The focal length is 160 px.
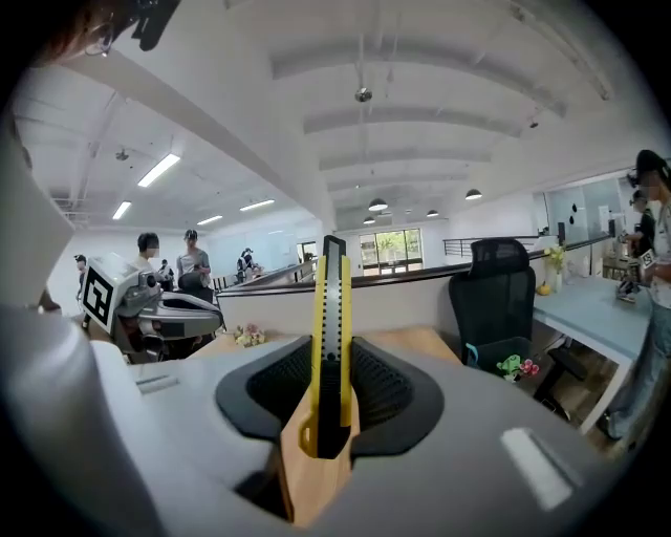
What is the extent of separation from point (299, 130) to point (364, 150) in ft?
6.13

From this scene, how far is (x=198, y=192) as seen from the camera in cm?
398.6

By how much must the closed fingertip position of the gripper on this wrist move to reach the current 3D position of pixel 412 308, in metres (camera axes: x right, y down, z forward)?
(0.403, 0.176, 0.637)

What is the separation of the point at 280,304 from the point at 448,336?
0.95 m

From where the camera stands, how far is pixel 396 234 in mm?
6437

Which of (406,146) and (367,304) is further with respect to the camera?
(406,146)

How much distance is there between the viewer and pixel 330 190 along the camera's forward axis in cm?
543.8

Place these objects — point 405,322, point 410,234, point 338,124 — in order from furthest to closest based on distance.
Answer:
point 410,234 > point 338,124 > point 405,322

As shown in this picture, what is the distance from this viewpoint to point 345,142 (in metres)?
3.26

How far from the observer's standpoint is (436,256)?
6.19m

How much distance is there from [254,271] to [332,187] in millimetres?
4099

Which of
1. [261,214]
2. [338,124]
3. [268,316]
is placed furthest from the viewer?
[261,214]

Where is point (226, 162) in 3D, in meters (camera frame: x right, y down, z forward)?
(-2.681, -2.540, 3.090)

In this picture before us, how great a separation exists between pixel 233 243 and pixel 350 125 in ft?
19.24

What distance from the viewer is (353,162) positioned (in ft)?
13.44

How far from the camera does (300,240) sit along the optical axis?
5.70 m

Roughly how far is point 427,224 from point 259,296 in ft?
23.64

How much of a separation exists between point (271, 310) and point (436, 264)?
7.22 m

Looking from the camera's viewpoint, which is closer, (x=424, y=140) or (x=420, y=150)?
(x=424, y=140)

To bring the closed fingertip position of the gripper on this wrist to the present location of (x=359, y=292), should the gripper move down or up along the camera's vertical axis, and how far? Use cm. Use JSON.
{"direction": "down", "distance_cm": 8.5}

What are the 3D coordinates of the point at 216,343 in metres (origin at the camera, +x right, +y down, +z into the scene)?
(-0.728, 0.490, 0.782)

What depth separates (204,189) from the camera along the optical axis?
395.1cm

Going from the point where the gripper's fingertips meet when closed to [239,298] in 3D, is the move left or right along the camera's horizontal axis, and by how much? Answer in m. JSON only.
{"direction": "left", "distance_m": 0.576}

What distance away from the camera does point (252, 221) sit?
225.04 inches

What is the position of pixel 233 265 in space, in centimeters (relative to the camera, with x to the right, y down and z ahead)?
(-416.2, 7.6, 586.2)

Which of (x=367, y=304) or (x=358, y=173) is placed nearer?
(x=367, y=304)

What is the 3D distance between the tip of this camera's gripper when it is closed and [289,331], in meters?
0.85
